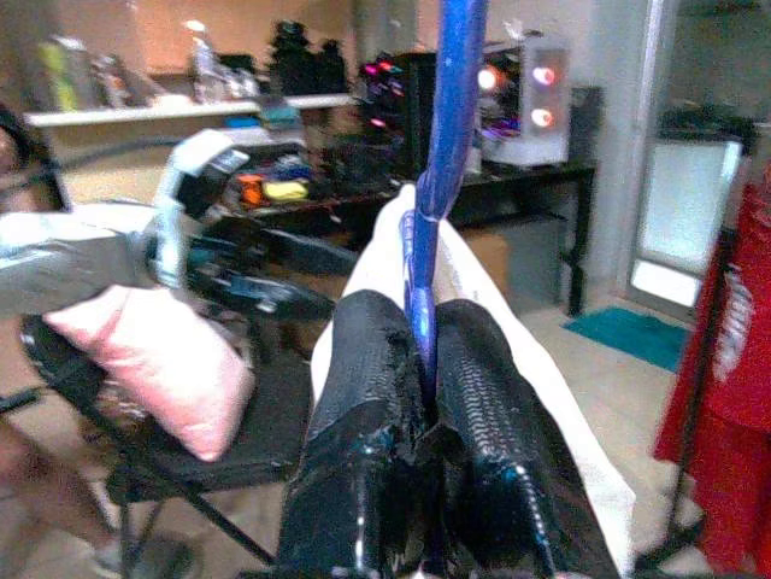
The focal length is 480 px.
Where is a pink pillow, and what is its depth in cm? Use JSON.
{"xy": [146, 337], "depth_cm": 85.5}
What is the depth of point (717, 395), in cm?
77.9
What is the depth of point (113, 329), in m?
0.826
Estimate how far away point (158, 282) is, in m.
0.366
